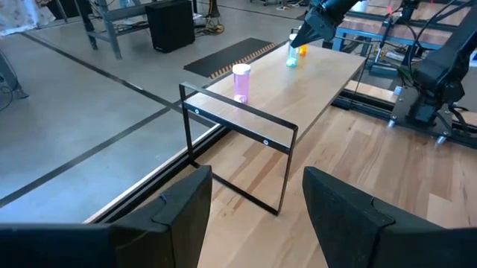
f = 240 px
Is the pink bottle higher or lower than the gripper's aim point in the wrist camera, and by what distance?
Up by 1.0 in

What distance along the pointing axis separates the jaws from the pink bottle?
10.9 in

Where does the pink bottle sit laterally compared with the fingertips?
Left by 0.4 in

